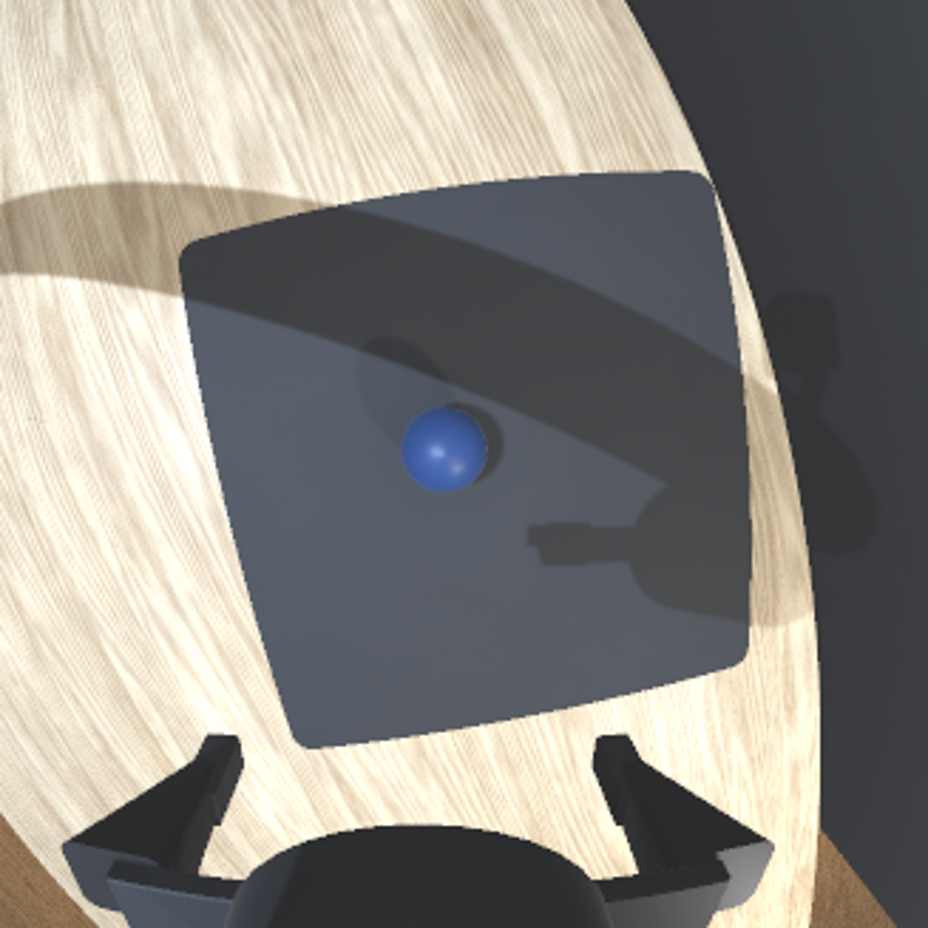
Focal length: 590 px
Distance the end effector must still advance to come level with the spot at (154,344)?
Along the tool axis, the spot at (154,344) sits beyond the tool tip by 29.0 cm.
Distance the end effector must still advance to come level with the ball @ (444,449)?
Along the tool axis, the ball @ (444,449) sits beyond the tool tip by 23.6 cm.
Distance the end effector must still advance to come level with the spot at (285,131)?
Along the tool axis, the spot at (285,131) sits beyond the tool tip by 29.2 cm.
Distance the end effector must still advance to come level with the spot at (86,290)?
Along the tool axis, the spot at (86,290) sits beyond the tool tip by 28.9 cm.
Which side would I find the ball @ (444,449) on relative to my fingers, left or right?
In this image, the ball @ (444,449) sits on the gripper's right.
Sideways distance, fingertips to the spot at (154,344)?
The off-center distance of the spot at (154,344) from the gripper centerline is 19.3 cm to the left.
